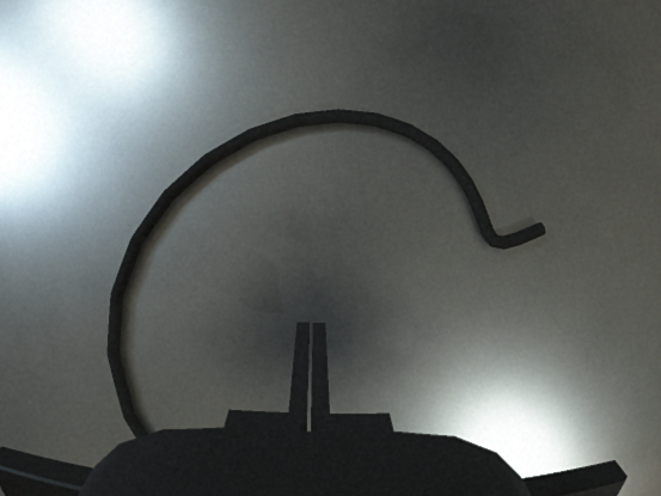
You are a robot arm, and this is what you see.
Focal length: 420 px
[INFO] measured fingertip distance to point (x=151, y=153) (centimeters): 9.5
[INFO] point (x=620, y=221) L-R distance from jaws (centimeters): 13.5 right
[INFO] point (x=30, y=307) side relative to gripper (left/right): left
